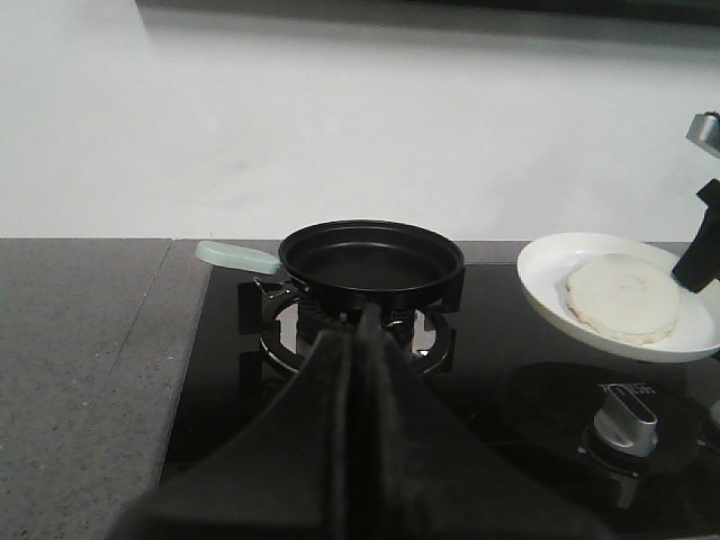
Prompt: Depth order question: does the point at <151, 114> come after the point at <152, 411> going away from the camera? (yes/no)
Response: Yes

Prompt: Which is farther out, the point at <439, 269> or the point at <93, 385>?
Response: The point at <439, 269>

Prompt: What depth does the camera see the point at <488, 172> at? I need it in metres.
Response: Around 0.775 meters

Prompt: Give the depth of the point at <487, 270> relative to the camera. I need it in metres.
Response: Around 0.699 meters

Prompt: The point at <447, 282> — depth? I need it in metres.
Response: Around 0.446 meters

